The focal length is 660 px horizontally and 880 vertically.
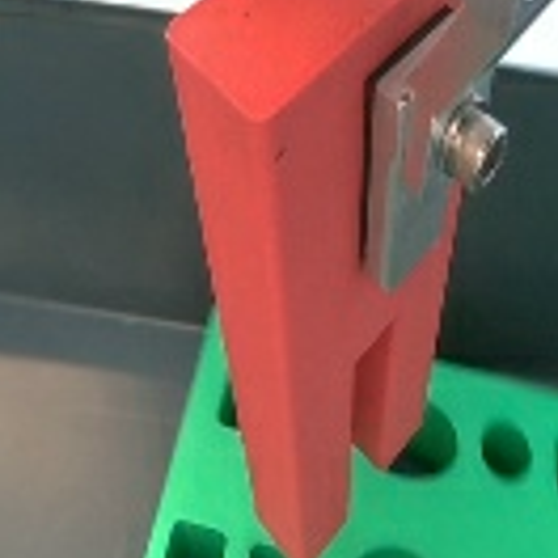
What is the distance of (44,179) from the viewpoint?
0.394 meters

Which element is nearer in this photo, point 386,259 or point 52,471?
point 386,259

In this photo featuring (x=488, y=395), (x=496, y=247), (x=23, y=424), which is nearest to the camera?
(x=488, y=395)

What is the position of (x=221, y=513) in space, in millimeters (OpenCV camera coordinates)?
(-28, 86, 320)

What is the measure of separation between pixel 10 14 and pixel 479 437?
0.288m

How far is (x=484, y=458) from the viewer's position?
1.178ft

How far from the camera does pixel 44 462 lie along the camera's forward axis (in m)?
0.387

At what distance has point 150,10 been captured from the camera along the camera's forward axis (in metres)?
0.335

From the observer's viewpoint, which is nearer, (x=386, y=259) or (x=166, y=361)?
(x=386, y=259)

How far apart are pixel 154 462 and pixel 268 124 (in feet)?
1.001

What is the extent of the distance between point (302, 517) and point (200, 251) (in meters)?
0.224

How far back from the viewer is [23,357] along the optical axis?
42.1 cm

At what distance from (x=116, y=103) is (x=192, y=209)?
0.062 metres

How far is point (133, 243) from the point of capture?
16.13 inches

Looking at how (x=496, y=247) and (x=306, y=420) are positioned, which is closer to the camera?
(x=306, y=420)

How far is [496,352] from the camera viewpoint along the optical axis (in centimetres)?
41.1

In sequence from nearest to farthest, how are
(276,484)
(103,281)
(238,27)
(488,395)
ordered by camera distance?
1. (238,27)
2. (276,484)
3. (488,395)
4. (103,281)

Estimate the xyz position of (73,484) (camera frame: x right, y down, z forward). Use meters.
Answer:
(-0.117, 0.089, 0.381)

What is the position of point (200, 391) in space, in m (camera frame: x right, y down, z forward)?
(-0.041, 0.045, 0.352)

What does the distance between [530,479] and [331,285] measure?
228 mm

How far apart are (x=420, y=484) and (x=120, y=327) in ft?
0.686

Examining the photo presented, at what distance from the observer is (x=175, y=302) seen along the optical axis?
1.395 ft

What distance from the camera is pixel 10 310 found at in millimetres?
437
